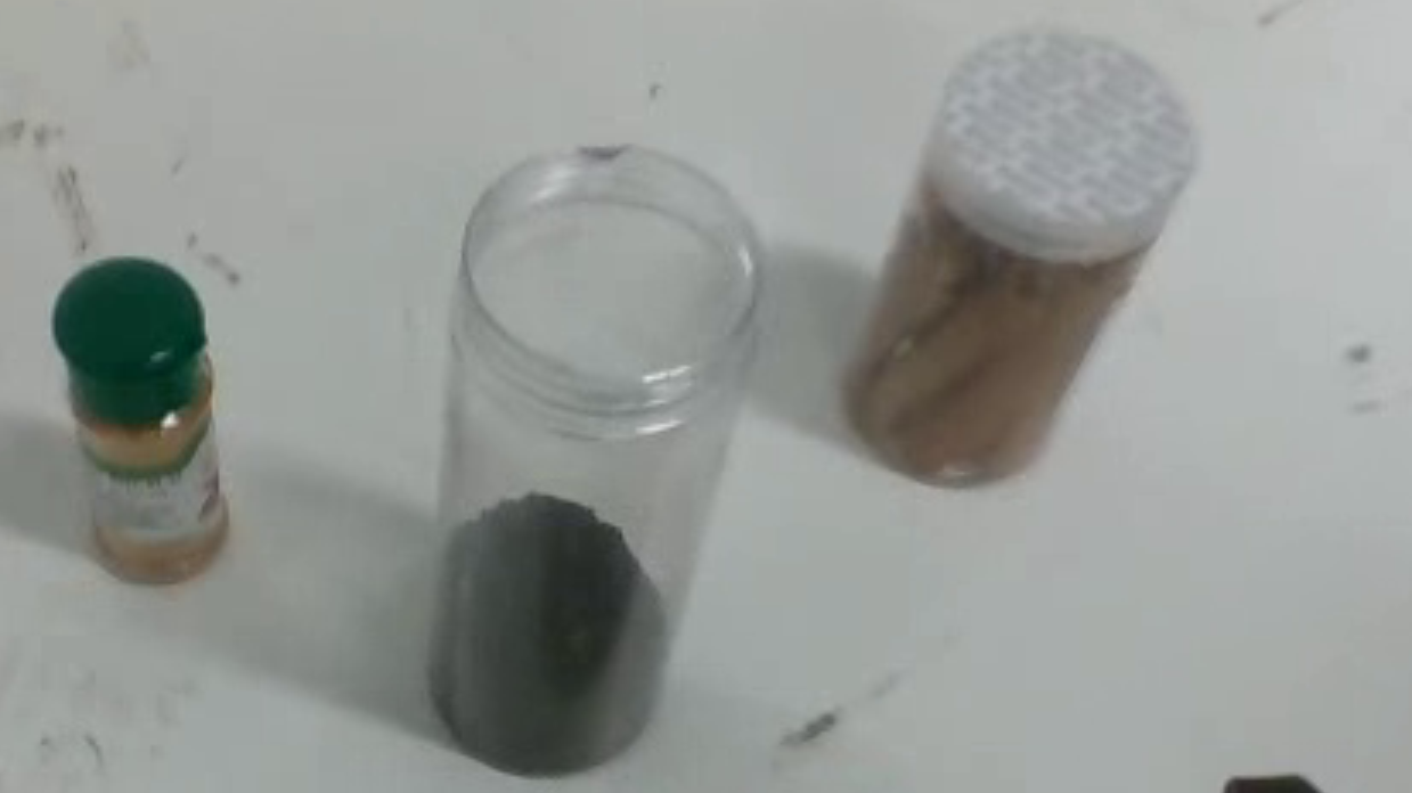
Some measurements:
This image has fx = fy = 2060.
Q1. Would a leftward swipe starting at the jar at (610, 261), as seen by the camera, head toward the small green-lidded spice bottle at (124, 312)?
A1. yes

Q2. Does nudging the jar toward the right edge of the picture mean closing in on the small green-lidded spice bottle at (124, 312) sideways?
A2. no

